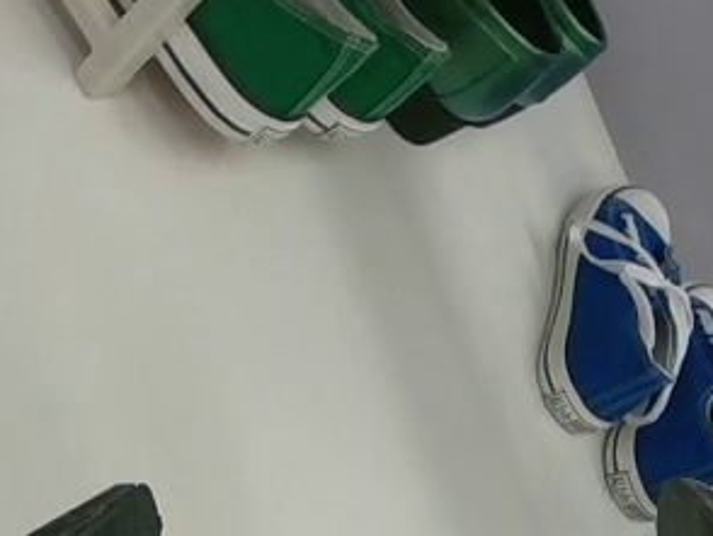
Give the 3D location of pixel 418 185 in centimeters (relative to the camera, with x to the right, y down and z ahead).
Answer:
(3.9, -5.1, 60.6)

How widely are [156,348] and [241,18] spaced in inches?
5.82

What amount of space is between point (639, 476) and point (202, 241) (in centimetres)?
32.7

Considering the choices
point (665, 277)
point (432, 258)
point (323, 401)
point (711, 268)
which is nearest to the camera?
point (323, 401)

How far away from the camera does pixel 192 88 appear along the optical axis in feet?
1.446

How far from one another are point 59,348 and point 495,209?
36.0 centimetres

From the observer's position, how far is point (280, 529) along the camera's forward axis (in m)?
0.414

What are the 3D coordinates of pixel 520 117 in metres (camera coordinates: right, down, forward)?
(0.126, -0.114, 0.742)

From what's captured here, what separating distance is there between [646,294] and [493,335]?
0.112 meters

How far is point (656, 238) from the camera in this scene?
2.341 feet

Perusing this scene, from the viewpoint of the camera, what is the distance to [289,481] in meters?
0.431

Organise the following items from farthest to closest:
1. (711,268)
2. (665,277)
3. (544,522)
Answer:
(711,268), (665,277), (544,522)

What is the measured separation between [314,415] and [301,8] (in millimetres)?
186

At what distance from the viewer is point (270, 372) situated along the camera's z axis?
452mm

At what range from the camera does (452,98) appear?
58.8 centimetres

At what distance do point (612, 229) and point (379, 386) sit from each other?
9.41 inches

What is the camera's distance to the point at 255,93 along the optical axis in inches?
17.21

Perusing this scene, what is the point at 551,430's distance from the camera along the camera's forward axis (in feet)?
1.949

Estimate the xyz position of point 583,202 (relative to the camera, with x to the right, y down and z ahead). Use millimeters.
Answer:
(173, -49, 727)

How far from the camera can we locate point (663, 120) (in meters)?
0.865

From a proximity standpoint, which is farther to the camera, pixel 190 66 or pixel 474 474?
pixel 474 474

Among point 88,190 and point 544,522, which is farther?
point 544,522

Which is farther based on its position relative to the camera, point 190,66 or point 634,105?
point 634,105
